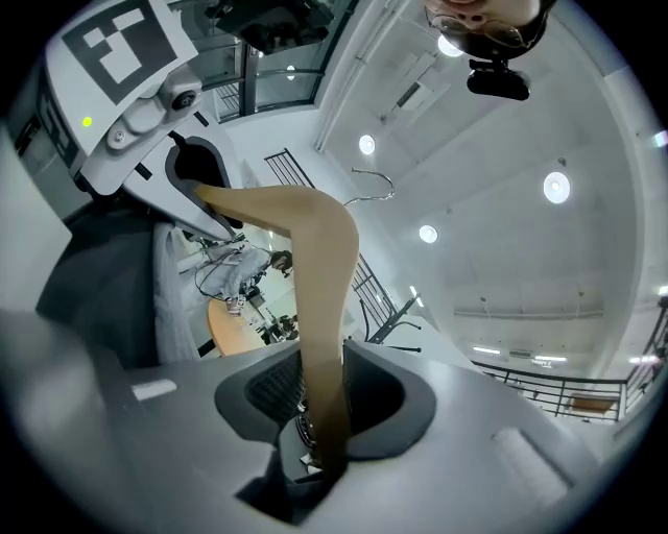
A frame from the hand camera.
The distance between the lens and the spot at [266, 197] is 0.11 meters.
Measured point to point, the spot at [423, 138] and the spot at [281, 160] are 3.91 meters apart.
By my estimate, the spot at [267, 148] is 3.80 meters from the camera.
The spot at [266, 197] and the spot at [389, 252] are 5.19 meters apart.
The estimated depth of the spot at [389, 252] from the camera is 4.92 meters.
Between the spot at [423, 138] and the spot at [281, 160], the nearer to the camera turns out to be the spot at [423, 138].
The actual distance between the spot at [446, 250] and the spot at [267, 148] is close to 6.10 meters.
